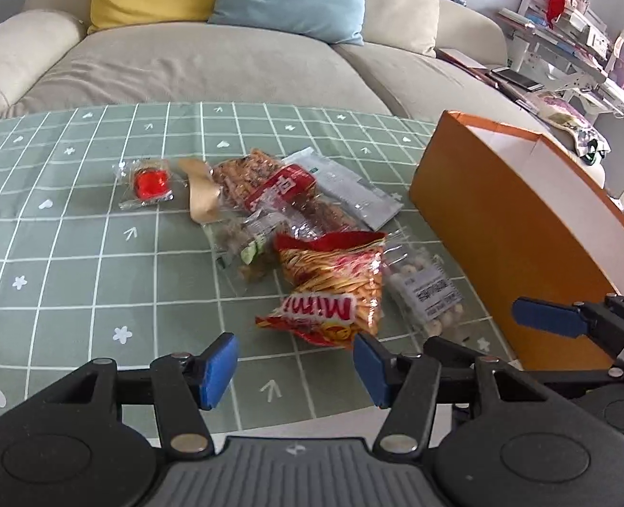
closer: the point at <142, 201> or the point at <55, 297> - the point at <55, 297>
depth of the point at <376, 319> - 8.7 inches
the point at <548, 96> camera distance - 42.8 inches
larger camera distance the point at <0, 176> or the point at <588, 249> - the point at <588, 249>
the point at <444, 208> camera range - 14.0 inches
